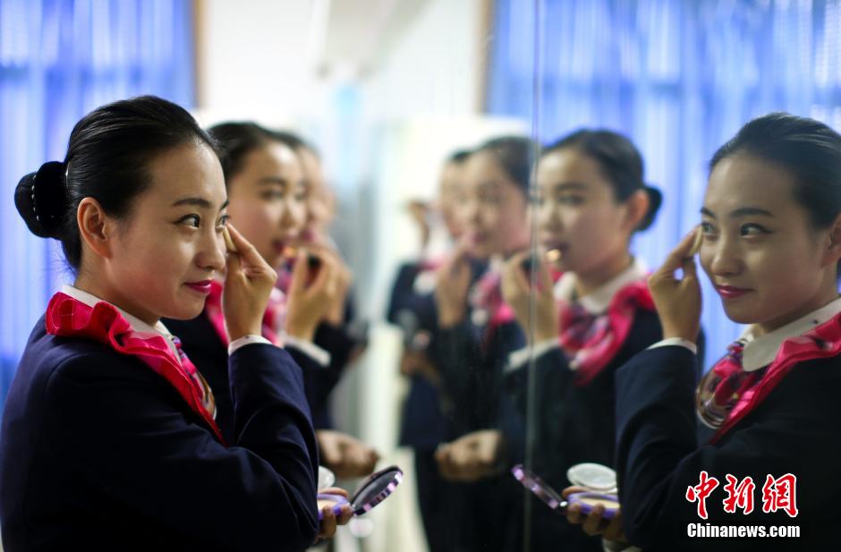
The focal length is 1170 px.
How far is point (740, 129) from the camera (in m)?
1.35
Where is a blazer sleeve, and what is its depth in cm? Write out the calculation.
Location: (186, 454)
Edges: (49, 403), (315, 487)
Span in the image = √((315 − 49)² + (487 − 403)²) = 279 px
Actual span ≈ 28.9 cm
Distance = focal length × actual span ÷ span in the image = 1170 × 28.9 ÷ 279 = 121.2 cm
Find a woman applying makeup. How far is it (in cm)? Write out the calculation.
Location: (298, 297)
Edges: (247, 123), (330, 469)
Span in the image = √((330 − 247)² + (469 − 123)²) = 356 px
Actual span ≈ 47.0 cm
Distance = focal length × actual span ÷ span in the image = 1170 × 47.0 ÷ 356 = 154.5 cm
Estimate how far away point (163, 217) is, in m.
1.24
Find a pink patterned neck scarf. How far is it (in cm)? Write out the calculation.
Location: (135, 346)
Edges: (53, 296), (223, 439)
Span in the image = √((223 − 53)² + (439 − 296)²) = 222 px
Actual span ≈ 23.5 cm
Distance = focal length × actual span ÷ span in the image = 1170 × 23.5 ÷ 222 = 123.9 cm
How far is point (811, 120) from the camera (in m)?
1.30
